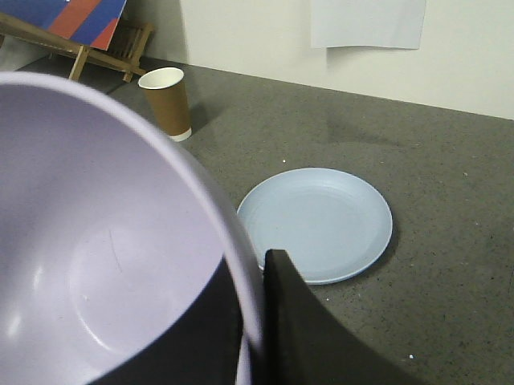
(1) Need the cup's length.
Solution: approx. 5.8 inches
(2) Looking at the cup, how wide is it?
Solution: approx. 2.8 inches
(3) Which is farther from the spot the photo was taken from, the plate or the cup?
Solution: the cup
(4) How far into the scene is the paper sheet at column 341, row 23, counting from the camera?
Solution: approx. 30.4 inches
